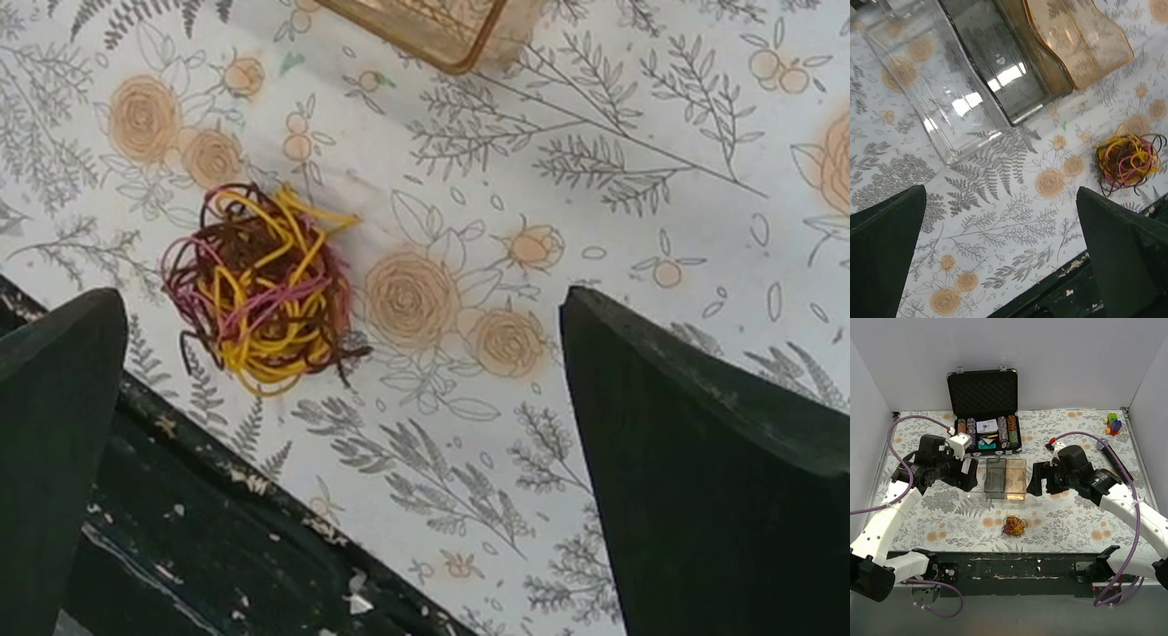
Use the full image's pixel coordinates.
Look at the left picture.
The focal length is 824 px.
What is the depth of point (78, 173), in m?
0.39
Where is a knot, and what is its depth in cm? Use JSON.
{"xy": [264, 284], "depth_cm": 29.3}
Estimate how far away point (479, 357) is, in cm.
31.8
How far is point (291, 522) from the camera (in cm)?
37.7
